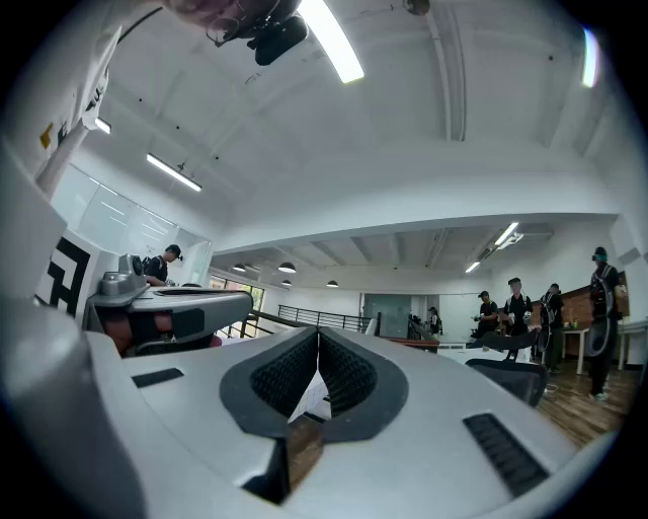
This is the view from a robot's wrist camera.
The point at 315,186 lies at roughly 213.0 cm from the camera.
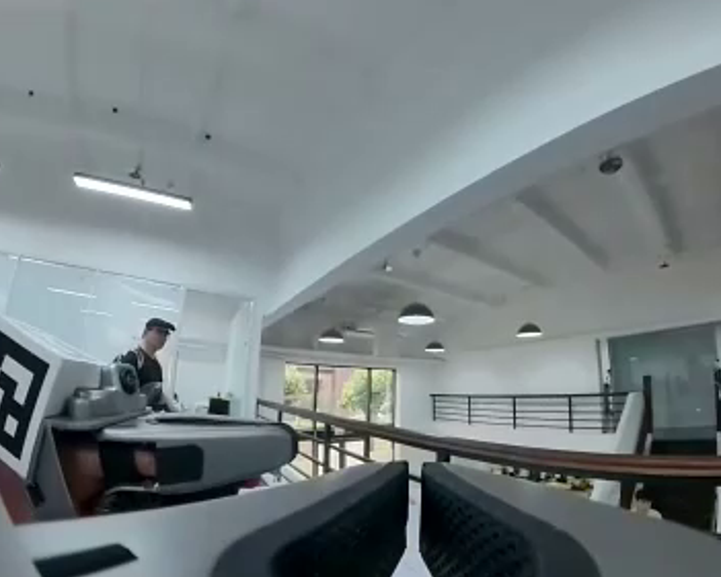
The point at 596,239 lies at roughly 393.4 cm from the camera.
